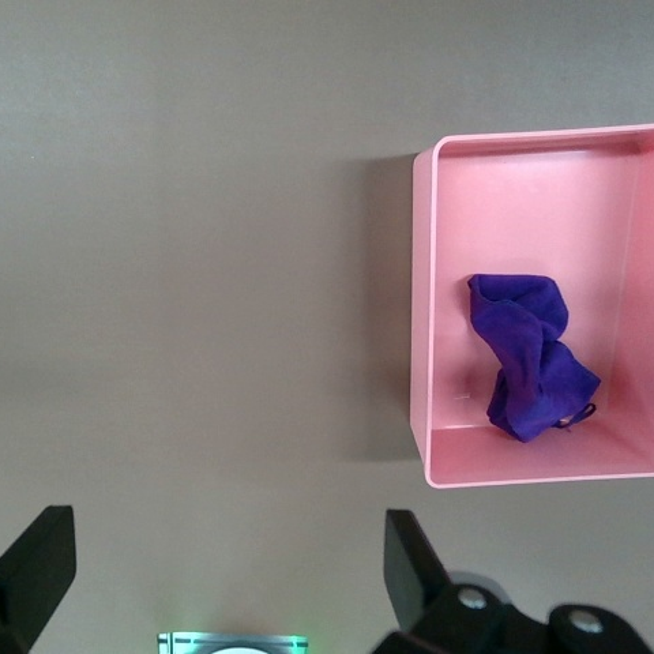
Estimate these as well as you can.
* **lateral correction for the pink bin seen at (418, 314):** Right: 16.0 cm
* **TCP to the pink bin seen at (418, 314) along tool axis:** 35.8 cm
* **vertical aim offset for the pink bin seen at (418, 314), gripper frame:** Up: 3.3 cm
